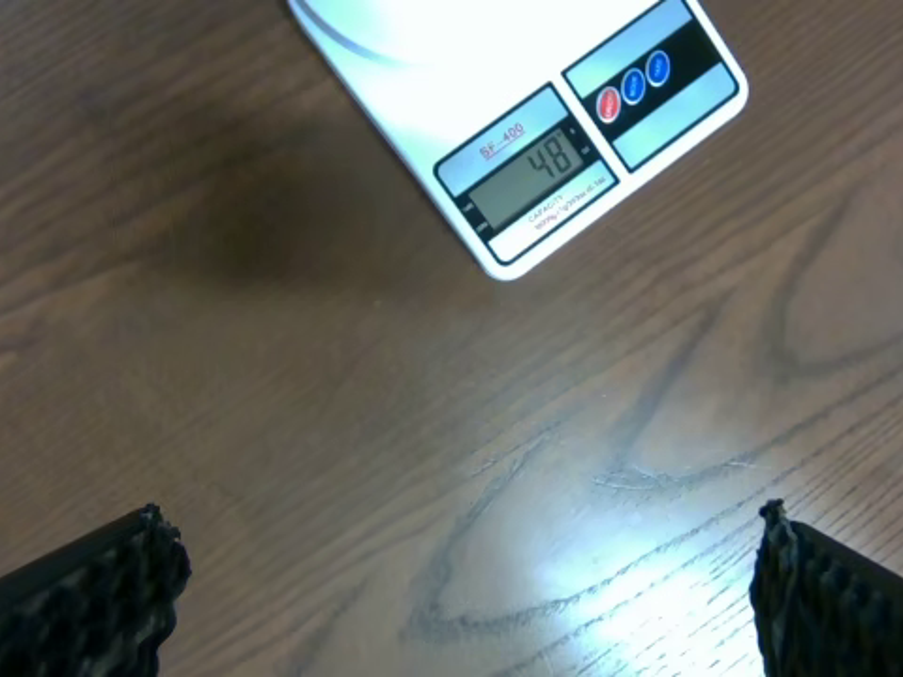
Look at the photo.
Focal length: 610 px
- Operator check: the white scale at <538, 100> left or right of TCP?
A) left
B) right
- B
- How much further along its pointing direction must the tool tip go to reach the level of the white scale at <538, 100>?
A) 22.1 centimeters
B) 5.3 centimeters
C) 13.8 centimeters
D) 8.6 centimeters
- A
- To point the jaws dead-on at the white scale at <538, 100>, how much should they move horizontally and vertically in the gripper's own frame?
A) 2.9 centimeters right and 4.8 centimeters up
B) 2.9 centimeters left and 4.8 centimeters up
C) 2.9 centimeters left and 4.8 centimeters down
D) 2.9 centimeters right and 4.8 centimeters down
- A
